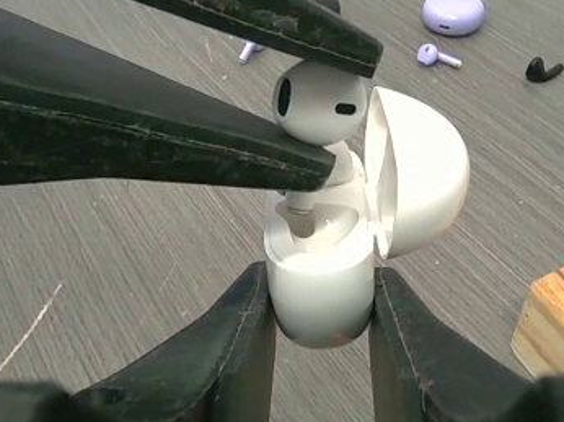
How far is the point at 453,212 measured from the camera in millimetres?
113

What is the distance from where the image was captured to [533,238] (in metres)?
0.35

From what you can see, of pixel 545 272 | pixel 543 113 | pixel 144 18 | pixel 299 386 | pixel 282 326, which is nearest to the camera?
pixel 282 326

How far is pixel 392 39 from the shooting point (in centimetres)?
49.8

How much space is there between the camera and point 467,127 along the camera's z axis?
1.374 feet

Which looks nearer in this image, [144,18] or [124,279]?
[124,279]

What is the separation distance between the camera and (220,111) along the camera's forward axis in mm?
98

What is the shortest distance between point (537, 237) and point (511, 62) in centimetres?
17.3

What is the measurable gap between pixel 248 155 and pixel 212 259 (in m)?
0.27

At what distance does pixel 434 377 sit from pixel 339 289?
0.03m

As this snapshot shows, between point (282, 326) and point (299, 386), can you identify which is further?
point (299, 386)

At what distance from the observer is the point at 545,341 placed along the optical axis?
0.886ft

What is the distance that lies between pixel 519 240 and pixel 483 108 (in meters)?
0.12

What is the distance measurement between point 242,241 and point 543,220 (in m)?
0.17

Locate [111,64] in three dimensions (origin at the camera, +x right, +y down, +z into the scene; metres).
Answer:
(-0.026, -0.022, 0.099)

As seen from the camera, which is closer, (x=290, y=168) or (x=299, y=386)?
(x=290, y=168)

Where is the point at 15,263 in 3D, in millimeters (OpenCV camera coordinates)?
(-148, 29, 369)

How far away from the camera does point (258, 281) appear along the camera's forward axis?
13.3 cm

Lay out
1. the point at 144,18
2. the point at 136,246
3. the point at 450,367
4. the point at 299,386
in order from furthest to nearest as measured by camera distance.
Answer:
the point at 144,18, the point at 136,246, the point at 299,386, the point at 450,367

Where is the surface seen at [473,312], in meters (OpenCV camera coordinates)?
(0.098, 0.051, 0.319)

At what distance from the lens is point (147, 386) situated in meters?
0.08

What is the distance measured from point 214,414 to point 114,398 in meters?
0.01

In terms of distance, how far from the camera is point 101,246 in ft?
1.22
